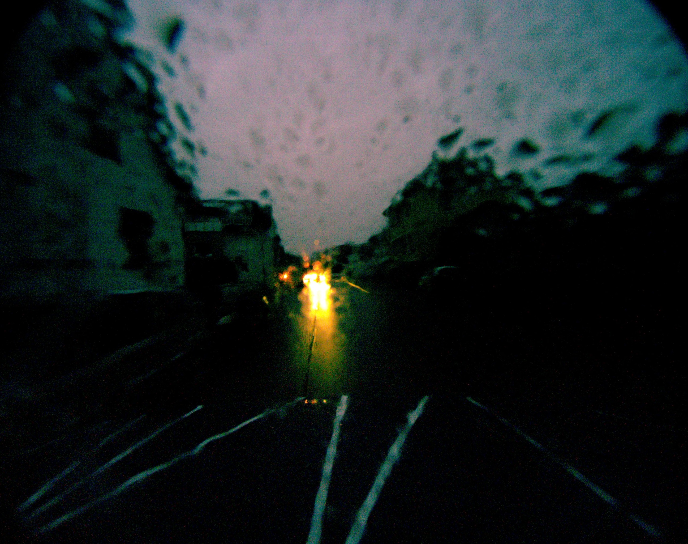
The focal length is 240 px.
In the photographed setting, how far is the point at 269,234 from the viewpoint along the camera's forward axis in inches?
1098

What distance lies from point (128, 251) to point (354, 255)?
63088mm

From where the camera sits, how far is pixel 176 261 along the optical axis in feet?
29.3

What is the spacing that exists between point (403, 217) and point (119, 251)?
19075 mm

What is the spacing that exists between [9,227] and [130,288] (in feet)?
9.53

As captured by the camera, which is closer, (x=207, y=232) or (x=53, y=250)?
(x=53, y=250)

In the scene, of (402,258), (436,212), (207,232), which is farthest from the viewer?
(207,232)

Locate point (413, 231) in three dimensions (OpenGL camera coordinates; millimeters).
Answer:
(5248, 3285, -18572)

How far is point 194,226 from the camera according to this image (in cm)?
2440

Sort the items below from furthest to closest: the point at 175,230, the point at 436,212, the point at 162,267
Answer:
1. the point at 436,212
2. the point at 175,230
3. the point at 162,267

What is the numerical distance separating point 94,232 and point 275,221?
27193mm

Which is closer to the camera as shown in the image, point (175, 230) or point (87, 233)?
point (87, 233)

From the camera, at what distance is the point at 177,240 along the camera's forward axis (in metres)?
9.06

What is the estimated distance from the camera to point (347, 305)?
11594mm

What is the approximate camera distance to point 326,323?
8.18 m

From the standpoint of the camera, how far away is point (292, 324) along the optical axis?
832 centimetres

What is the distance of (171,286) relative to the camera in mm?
8582

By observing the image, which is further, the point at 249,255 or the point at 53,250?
the point at 249,255

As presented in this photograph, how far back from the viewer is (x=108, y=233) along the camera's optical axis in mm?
6106

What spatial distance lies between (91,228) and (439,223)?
18.0m

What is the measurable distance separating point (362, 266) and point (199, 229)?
898 inches

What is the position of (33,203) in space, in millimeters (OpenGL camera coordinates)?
(-5813, 1324, -4504)

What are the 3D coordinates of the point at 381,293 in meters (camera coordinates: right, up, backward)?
(2.33, -1.21, -15.68)
